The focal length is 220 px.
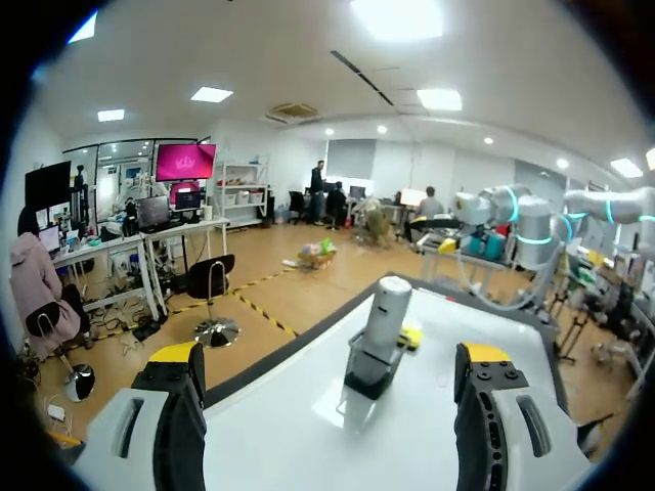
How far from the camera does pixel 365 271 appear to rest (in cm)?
289.8

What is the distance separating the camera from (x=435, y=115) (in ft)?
9.683

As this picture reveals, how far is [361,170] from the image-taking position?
16.982 ft

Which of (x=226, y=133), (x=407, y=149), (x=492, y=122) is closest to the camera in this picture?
(x=492, y=122)

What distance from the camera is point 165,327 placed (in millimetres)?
1300

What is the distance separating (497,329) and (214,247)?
147.99 inches

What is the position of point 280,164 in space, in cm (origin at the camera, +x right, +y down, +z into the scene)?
(-130.3, -224.8, 502.1)

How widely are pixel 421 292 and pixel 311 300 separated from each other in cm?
150.9

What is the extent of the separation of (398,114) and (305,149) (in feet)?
9.284

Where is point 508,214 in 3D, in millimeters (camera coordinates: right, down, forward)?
(443, -99, 409)

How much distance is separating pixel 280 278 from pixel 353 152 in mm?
4152

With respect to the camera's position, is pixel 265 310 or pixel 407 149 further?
pixel 407 149

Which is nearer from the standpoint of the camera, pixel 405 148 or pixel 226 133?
pixel 226 133

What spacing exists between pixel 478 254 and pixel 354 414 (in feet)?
4.961

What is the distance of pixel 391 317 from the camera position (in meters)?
0.266

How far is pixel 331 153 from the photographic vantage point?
5.513m

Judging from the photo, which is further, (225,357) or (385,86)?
(385,86)

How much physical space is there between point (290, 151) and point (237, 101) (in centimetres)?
224.6

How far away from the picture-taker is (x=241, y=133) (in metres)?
4.052

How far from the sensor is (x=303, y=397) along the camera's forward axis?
29.0 centimetres

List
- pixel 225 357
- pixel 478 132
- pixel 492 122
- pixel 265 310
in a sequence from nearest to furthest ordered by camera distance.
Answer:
pixel 225 357 < pixel 265 310 < pixel 492 122 < pixel 478 132

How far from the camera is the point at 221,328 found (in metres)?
1.408

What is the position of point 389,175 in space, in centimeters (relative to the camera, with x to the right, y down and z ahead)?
(136.4, -188.4, 487.0)
